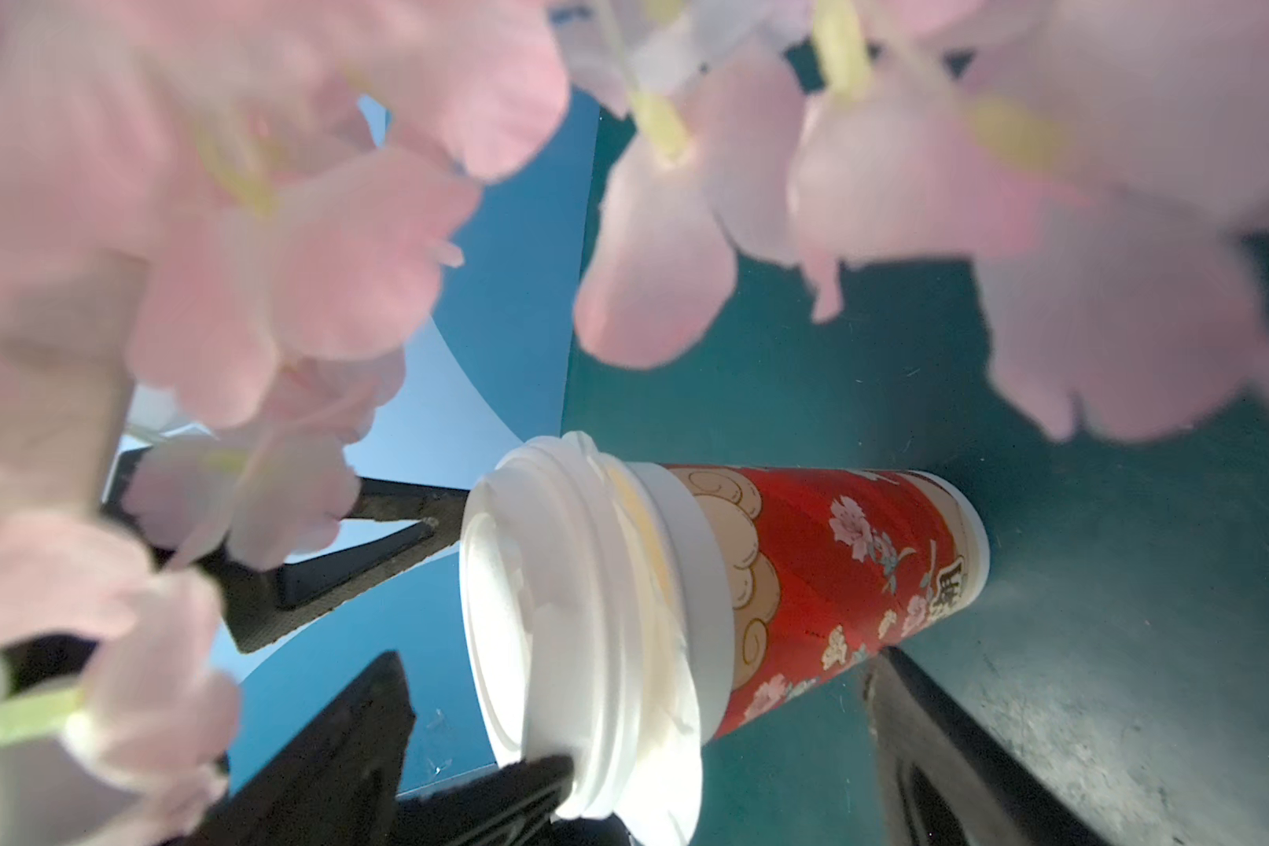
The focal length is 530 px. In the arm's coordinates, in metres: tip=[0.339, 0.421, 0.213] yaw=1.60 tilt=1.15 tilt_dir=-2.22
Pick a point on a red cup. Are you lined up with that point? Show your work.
Red cup: at (835, 581)
Where the gripper would land if lowered vertically: (1091, 595)
Gap right in the picture ≈ -0.026 m
Gap up in the picture ≈ 0.009 m
Picture right, in the arm's axes = (cos(yaw), sin(yaw)) = (cos(1.60), sin(1.60)) = (-0.029, 1.000)
Picture up, in the arm's axes = (-sin(yaw), cos(yaw)) = (-1.000, -0.029)
Move = gap right × picture right + gap up × picture up = -0.026 × (-0.029, 1.000) + 0.009 × (-1.000, -0.029) = (-0.008, -0.026) m
New position = tip + move = (0.339, 0.421) + (-0.008, -0.026) = (0.331, 0.395) m
Distance to move = √((-0.008)² + (-0.026)²) = 0.027 m
Lined up (within 0.02 m)? 0.027 ≥ 0.02, so no
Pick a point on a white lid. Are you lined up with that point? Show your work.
White lid: at (521, 597)
Where the gripper would land if lowered vertically: (1091, 595)
Gap right in the picture ≈ -0.039 m
Gap up in the picture ≈ 0.011 m
Picture right, in the arm's axes = (cos(yaw), sin(yaw)) = (cos(1.60), sin(1.60)) = (-0.029, 1.000)
Picture up, in the arm's axes = (-sin(yaw), cos(yaw)) = (-1.000, -0.029)
Move = gap right × picture right + gap up × picture up = -0.039 × (-0.029, 1.000) + 0.011 × (-1.000, -0.029) = (-0.010, -0.039) m
New position = tip + move = (0.339, 0.421) + (-0.010, -0.039) = (0.329, 0.382) m
Distance to move = √((-0.010)² + (-0.039)²) = 0.040 m
Lined up (within 0.02 m)? 0.040 ≥ 0.02, so no
